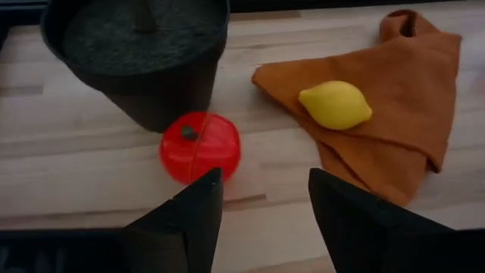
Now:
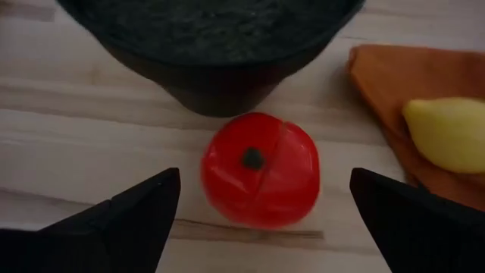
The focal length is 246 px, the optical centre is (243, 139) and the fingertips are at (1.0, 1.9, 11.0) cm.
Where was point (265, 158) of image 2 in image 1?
[199, 134]
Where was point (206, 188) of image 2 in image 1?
[169, 171]
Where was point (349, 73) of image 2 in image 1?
[253, 81]
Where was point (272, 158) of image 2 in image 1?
[204, 133]
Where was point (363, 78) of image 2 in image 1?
[264, 83]
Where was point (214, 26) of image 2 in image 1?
[149, 61]
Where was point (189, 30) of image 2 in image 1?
[135, 66]
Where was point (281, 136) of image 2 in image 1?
[209, 121]
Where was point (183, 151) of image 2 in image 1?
[152, 159]
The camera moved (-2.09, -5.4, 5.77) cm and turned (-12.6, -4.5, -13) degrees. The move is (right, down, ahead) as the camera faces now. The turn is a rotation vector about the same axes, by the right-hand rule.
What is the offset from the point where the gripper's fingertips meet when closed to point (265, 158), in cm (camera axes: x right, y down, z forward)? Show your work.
Same point in image 1: (199, 134)
Lens distortion: small
Without the rotation = (199, 134) rotated by (12.6, 4.5, 13) degrees = (226, 72)
Shift in y = 72 - 158 = -86 px
Pixels from centre = 72 - 139 = -67 px
Depth = (focal length * move down - pixels from centre * move ahead) / shift = (246 * (-5.4) - (-67) * 5.77) / (-86) = (-1328.4 - (-386.59)) / (-86) = -941.81 / (-86) = 11.0 cm
Right of the camera = (x - centre x) * depth / focal length = (265 - 243) * 11.0 / 246 = 1.0 cm
Down from the camera = (y - centre y) * depth / focal length = (158 - 139) * 11.0 / 246 = 0.8 cm
Offset = (right, down, depth) - fingertips = (1.0, 0.8, 11.0) - (1.0, 1.9, 11.0) = (0.0, -1.1, 0.0) cm
Between the fingers? yes
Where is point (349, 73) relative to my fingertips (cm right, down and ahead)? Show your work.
Same point in image 1: (253, 81)
Lens distortion: small
Without the rotation = (253, 81) rotated by (12.6, 4.5, 13) degrees = (294, 26)
Shift in x = 294 - 349 = -55 px
Pixels from centre = 294 - 243 = 51 px
Depth = (focal length * move right - pixels from centre * move ahead) / shift = (246 * (-2.09) - 51 * 5.77) / (-55) = (-514.14 - 294.27) / (-55) = -808.41 / (-55) = 14.7 cm
Right of the camera = (x - centre x) * depth / focal length = (349 - 243) * 14.7 / 246 = 6.3 cm
Down from the camera = (y - centre y) * depth / focal length = (73 - 139) * 14.7 / 246 = -3.9 cm
Offset = (right, down, depth) - fingertips = (6.3, -3.9, 14.7) - (1.0, 1.9, 11.0) = (5.3, -5.8, 3.7) cm
Between the fingers? no
